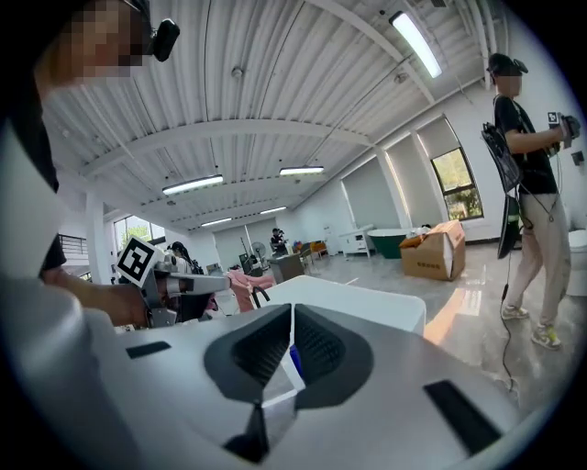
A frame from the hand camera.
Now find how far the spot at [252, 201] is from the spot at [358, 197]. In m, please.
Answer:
3.8
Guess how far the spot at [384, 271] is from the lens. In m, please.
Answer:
2.3
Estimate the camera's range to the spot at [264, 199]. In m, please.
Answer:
5.3
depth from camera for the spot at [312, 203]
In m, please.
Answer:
5.8
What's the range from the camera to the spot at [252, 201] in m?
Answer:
5.1
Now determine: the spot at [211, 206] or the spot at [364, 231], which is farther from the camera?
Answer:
spot at [211, 206]
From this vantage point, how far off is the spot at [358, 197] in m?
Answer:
4.0
